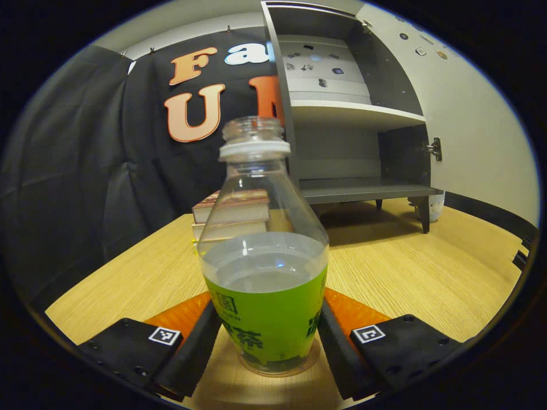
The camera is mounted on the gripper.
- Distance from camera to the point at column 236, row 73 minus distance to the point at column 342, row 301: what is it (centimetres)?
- Approximately 52.6 centimetres.
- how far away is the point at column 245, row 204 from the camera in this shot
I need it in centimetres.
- Approximately 8.5 centimetres.
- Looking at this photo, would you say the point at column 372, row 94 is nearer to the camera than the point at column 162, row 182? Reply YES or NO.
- YES.
